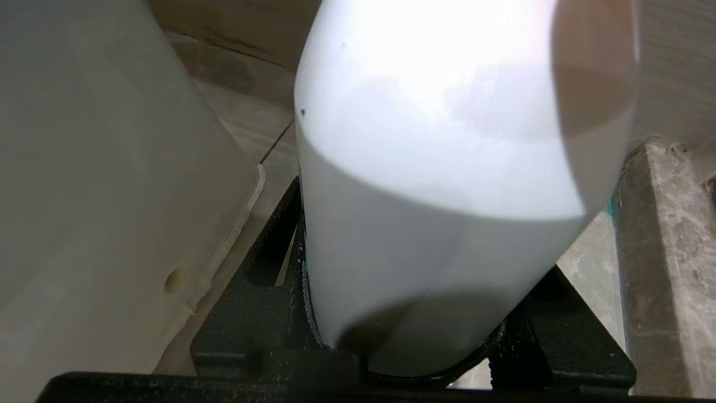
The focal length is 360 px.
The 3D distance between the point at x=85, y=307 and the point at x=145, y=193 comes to 6.4 cm.
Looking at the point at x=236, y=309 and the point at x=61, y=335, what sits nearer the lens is the point at x=236, y=309.
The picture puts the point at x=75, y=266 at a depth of 16.8 cm.
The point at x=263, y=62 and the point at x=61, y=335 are 35.2 cm apart.
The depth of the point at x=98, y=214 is 17.2 cm.
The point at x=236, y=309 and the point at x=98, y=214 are 14.2 cm apart.
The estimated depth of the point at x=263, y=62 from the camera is 43.3 cm.
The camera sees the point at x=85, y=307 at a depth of 17.9 cm.
